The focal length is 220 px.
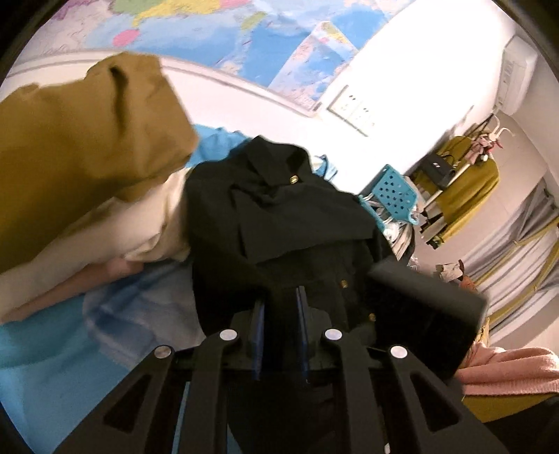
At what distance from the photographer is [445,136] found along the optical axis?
36.19 inches

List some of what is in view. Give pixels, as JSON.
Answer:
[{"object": "black coat", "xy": [280, 217]}, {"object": "blue bed sheet", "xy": [42, 353]}]

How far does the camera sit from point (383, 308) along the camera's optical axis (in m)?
0.132

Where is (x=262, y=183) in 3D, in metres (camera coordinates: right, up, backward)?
(-0.031, 0.100, -0.371)

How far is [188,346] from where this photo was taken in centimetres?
17.8

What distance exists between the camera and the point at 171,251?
0.192 m

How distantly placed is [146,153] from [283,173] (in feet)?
1.026

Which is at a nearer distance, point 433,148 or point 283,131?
point 283,131

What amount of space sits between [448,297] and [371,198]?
1006 millimetres

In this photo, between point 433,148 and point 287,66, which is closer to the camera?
point 287,66

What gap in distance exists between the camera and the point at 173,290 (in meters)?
0.202

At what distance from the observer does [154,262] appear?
20.0 cm

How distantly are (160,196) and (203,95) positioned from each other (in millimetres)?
232

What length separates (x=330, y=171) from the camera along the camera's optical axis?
0.672 meters

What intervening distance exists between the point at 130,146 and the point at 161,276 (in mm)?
143

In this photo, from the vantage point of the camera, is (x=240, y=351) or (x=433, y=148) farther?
(x=433, y=148)

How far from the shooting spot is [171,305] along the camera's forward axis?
192 millimetres

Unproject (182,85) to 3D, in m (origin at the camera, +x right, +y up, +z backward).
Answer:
(-0.155, 0.246, -0.248)
